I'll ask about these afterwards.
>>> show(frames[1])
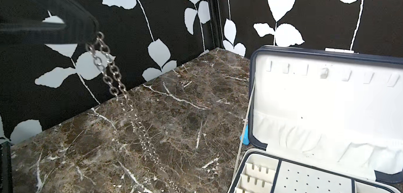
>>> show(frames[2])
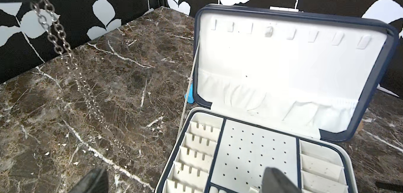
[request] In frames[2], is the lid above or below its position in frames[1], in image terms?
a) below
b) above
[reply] b
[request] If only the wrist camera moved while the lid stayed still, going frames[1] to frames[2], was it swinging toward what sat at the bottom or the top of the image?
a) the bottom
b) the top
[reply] a
